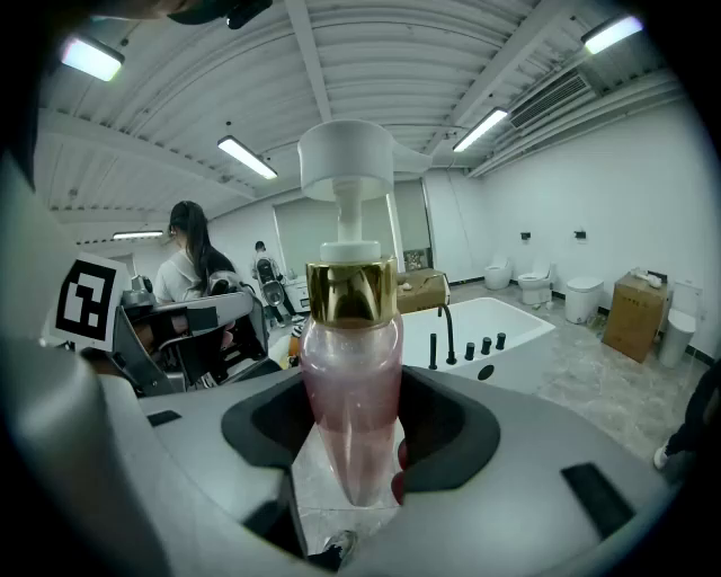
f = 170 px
* **the bathtub at [501, 322] camera range (feet):** 3.9
* **distance from the surface at [221, 194] to the bathtub at [501, 322] (feet):** 16.2
* **the surface at [456, 289] camera range (feet):** 11.5
* **the surface at [221, 194] depth from viewpoint (feet):** 8.9
